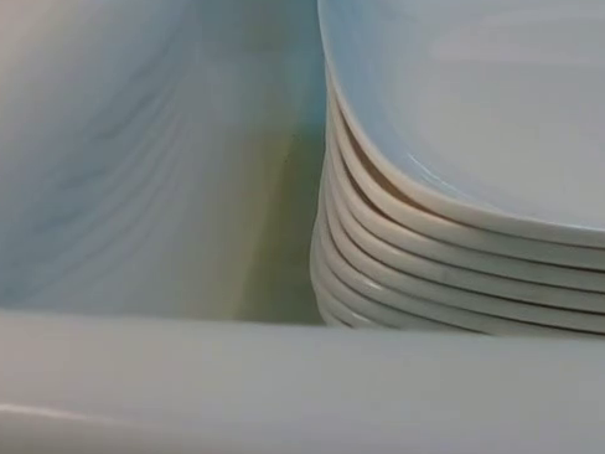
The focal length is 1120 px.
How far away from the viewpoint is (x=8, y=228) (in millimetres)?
221

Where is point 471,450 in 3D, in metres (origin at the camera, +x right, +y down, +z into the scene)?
(0.019, 0.026, 0.126)

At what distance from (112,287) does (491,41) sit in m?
0.20

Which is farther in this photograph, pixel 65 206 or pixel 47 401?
pixel 65 206

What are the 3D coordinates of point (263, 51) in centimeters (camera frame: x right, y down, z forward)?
(-1.4, -6.5, 43.2)

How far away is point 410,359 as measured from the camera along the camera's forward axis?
0.14m

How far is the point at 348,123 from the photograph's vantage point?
1.052 feet

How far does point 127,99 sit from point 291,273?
14.8 cm

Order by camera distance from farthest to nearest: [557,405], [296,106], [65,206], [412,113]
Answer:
1. [296,106]
2. [412,113]
3. [65,206]
4. [557,405]

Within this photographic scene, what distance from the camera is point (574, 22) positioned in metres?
0.42

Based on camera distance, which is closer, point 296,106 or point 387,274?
point 387,274

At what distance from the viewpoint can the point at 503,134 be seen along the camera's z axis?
1.149ft

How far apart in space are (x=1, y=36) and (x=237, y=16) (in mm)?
154

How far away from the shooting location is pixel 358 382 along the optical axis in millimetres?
138

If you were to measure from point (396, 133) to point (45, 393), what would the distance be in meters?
0.21

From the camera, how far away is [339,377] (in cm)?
13.9

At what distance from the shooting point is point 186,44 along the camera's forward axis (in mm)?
335

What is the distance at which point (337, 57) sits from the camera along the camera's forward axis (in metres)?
0.37

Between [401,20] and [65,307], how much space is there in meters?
0.21

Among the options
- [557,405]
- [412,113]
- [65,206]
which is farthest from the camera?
[412,113]

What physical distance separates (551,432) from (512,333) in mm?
173

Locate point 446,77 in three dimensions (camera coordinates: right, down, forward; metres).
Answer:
(0.049, -0.051, 0.385)

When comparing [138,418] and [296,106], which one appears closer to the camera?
[138,418]
